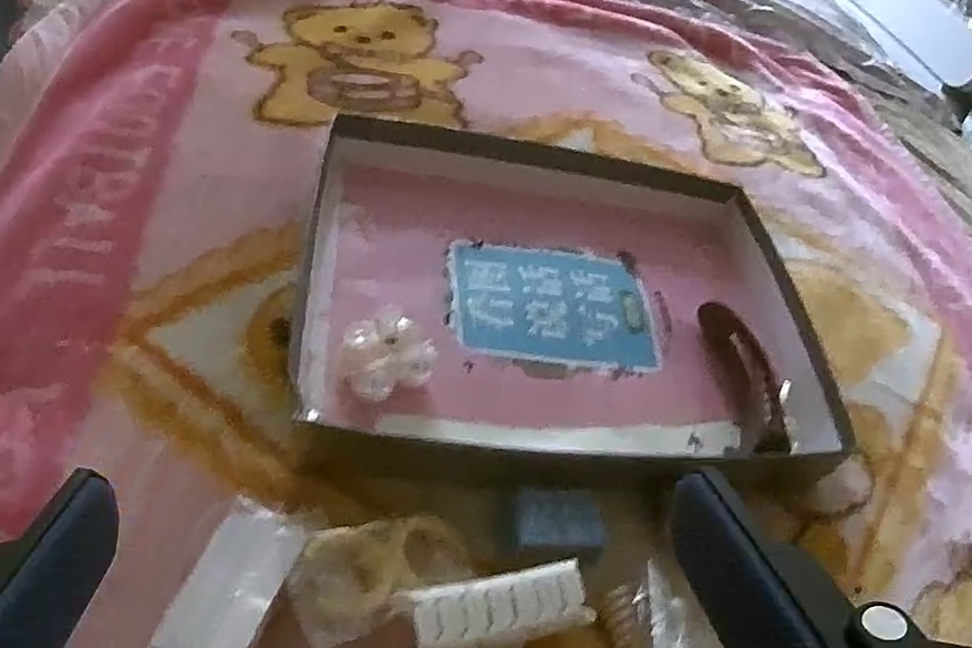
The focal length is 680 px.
Is the white flower clip at (x=386, y=353) less than 7 centimetres wide from edge to edge?
(1) No
(2) Yes
2
Relative to the blue square, which way is the brown hair clip at (x=746, y=368) in the photo: right or left?
(1) left
(2) right
2
Look at the blue square: is the white flower clip at (x=386, y=353) to its left or its right in the photo?
(1) right
(2) left
2
Image question: is the blue square up or down from the white flower clip at (x=386, y=353)?
(1) up
(2) down
2
